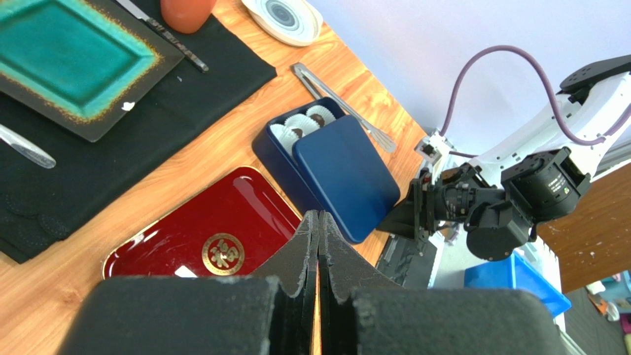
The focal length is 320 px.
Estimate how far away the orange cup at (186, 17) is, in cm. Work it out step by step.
True size ~ 7.1 cm
Edges: (162, 17), (208, 17)
Size in pixels = 208 - 162 = 46 px
Distance = focal length * true size / size in pixels = 320 * 7.1 / 46 = 49.4 cm
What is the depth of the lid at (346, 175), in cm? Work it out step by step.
True size ~ 18.2 cm
Edges: (318, 129), (377, 224)
Size in pixels = sqrt((377 - 318)**2 + (224 - 129)**2) = 112 px
Distance = focal length * true size / size in pixels = 320 * 18.2 / 112 = 52.0 cm
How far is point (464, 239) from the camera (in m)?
0.753
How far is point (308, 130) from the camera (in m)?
0.583
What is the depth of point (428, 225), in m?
0.511
